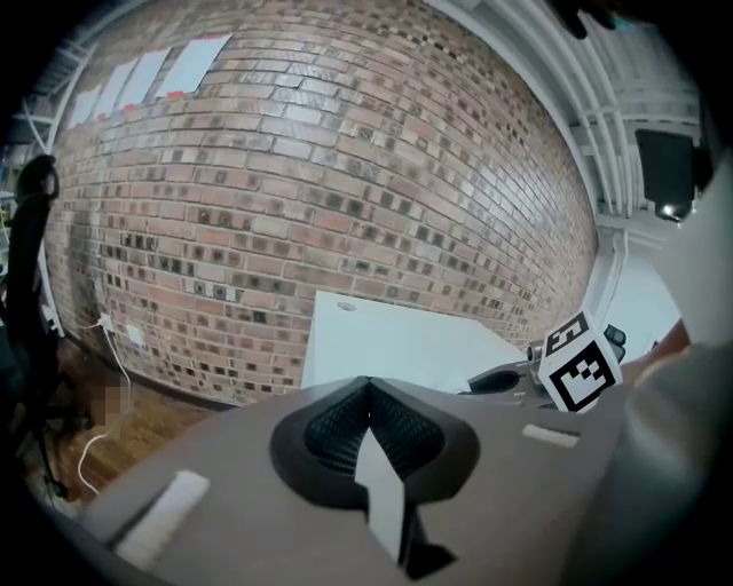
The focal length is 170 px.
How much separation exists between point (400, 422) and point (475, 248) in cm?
80.5

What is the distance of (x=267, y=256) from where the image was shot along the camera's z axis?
486 mm

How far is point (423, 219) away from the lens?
0.569 metres

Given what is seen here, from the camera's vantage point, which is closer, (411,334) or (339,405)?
(339,405)

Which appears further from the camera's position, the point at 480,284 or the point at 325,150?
the point at 480,284

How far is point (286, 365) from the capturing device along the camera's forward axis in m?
0.628

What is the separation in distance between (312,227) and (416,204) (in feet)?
1.172

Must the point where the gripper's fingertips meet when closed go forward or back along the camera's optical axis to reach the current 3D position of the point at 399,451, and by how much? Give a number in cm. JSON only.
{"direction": "back", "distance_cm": 4.4}

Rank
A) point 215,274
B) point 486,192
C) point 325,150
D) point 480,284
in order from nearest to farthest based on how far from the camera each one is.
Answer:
point 325,150 < point 215,274 < point 486,192 < point 480,284

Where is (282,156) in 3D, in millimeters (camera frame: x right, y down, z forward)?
(-241, -396, 394)

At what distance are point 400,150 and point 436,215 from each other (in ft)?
0.858

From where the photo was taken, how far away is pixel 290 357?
62.0 cm

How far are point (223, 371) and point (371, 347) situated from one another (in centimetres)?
67.7

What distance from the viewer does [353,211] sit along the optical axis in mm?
505

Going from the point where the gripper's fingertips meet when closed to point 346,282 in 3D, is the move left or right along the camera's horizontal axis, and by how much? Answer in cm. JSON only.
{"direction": "left", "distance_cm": 7.2}

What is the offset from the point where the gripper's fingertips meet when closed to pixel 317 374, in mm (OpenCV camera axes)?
(-76, 66, 120)

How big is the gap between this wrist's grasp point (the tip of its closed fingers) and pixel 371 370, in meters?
0.184

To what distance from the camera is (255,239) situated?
459mm

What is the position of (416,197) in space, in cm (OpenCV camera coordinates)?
(17.5, -32.7, 53.5)

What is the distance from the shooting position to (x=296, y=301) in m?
0.556

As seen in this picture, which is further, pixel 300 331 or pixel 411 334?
pixel 300 331

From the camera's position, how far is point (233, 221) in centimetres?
42.1

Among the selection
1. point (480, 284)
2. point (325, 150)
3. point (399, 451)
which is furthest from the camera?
point (480, 284)

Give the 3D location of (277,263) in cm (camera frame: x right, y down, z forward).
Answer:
(-27.4, -8.9, 50.1)

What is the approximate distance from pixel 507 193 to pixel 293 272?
3.299ft

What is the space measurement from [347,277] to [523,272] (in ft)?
3.464

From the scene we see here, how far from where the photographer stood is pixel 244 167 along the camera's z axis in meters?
0.375
